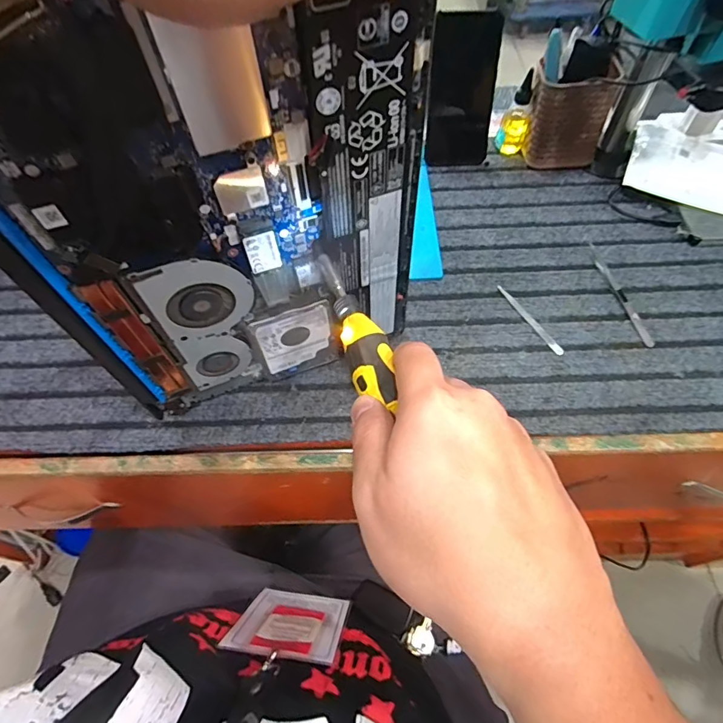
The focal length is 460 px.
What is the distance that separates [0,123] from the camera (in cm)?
19.6

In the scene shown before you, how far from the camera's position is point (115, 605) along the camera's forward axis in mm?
534

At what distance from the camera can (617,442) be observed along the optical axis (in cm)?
41.2

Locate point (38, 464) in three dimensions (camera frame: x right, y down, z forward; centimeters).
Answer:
(-29.8, 9.5, 42.6)

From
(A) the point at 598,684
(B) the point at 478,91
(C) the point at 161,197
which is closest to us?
(A) the point at 598,684

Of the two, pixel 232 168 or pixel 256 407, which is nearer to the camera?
pixel 232 168

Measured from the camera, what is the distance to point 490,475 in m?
0.18

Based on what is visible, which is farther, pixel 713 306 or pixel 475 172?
pixel 475 172

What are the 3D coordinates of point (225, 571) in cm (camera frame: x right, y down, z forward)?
(-16.5, 25.5, 56.2)

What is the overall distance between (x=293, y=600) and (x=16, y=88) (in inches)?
18.20

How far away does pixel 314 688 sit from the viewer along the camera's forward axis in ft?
1.12

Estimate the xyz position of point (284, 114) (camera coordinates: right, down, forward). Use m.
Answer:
(-0.040, -0.128, 0.240)

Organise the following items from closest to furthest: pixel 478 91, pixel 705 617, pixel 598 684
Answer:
pixel 598 684, pixel 478 91, pixel 705 617

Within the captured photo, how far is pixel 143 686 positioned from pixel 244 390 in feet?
0.79

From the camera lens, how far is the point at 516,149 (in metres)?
0.63

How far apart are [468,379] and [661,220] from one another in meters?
0.33

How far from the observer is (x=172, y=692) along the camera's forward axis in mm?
296

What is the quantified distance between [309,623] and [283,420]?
185mm

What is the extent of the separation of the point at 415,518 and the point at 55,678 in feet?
0.96

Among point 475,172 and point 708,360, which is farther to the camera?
point 475,172

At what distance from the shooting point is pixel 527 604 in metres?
0.16

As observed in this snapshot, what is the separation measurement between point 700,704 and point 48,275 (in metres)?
1.20

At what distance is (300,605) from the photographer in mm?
459
